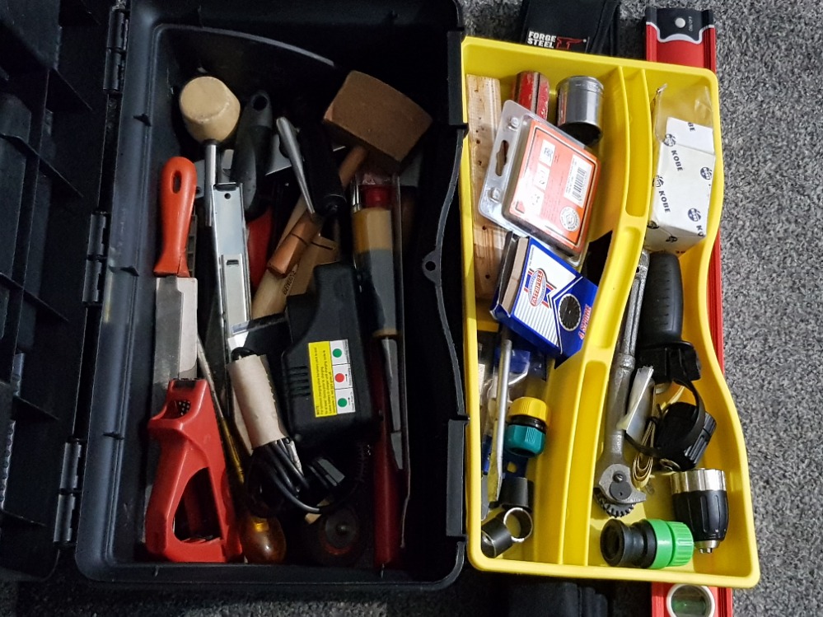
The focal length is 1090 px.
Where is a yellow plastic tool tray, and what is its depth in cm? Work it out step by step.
Location: (591, 362)
Endpoints: (591, 58), (620, 577)
Size in pixels = √((620 - 591)² + (577 - 58)²) = 520 px
Physical size ≈ 46.0 cm
Distance from the camera = focal length · physical size / size in pixels = 1090 · 46.0 / 520 = 96.4 cm
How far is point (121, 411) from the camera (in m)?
0.88
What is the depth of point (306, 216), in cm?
97.5
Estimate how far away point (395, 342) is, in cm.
92.5
